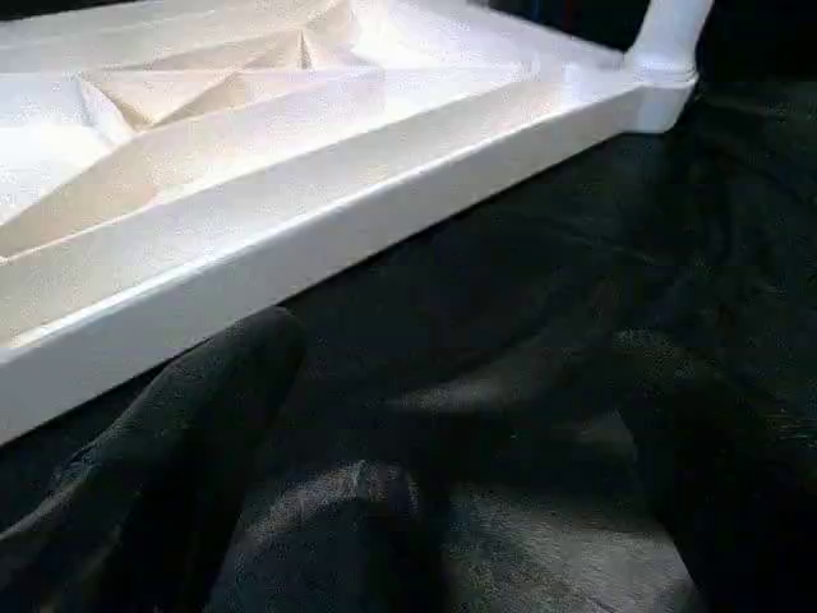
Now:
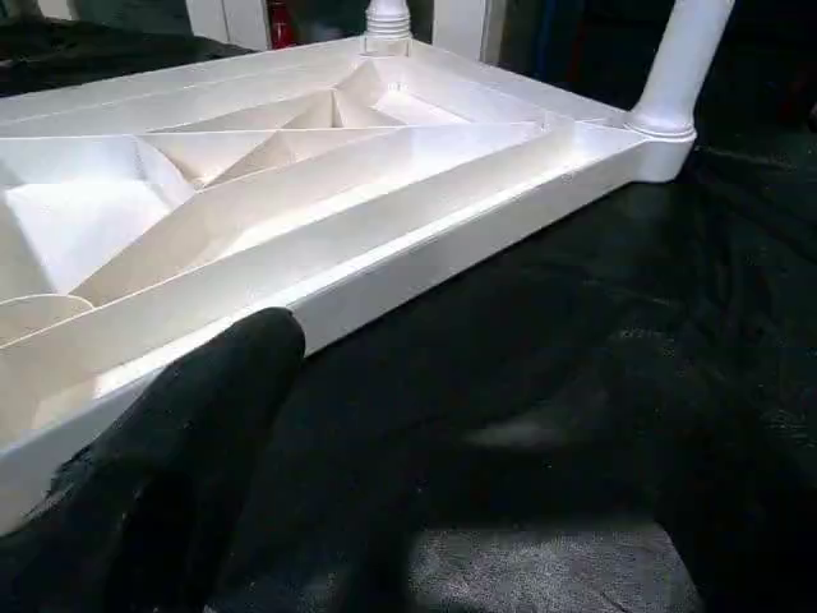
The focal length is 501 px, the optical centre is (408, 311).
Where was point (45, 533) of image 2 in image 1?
on the gripper
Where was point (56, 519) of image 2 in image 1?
on the gripper
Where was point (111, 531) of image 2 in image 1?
on the gripper
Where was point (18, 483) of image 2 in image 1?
out of view
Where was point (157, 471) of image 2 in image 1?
on the gripper
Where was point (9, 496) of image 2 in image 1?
out of view
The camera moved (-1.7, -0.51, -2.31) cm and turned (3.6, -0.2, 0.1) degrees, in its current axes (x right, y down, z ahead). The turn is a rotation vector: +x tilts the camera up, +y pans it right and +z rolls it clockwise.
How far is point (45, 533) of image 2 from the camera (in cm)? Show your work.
Same point in image 1: it moves with the camera, so can't triangulate
Estimated depth: about 5.3 cm
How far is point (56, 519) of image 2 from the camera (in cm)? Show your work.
Same point in image 1: it moves with the camera, so can't triangulate
Estimated depth: about 5.5 cm
